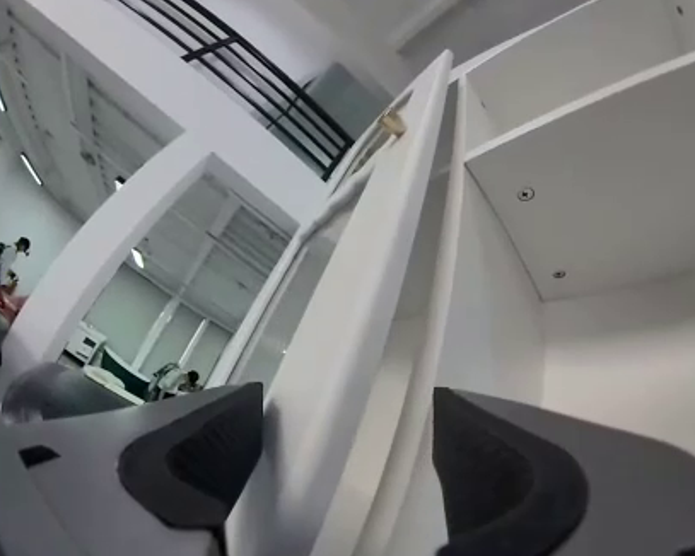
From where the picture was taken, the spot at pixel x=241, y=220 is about two hundred twenty-nine centimetres away.
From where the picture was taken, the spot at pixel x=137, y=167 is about two hundred fifteen centimetres away.
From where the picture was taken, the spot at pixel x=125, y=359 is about four hundred seventy centimetres away.
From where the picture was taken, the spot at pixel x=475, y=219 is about nineteen centimetres away.
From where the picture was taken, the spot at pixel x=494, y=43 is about two hundred seventy-eight centimetres away.
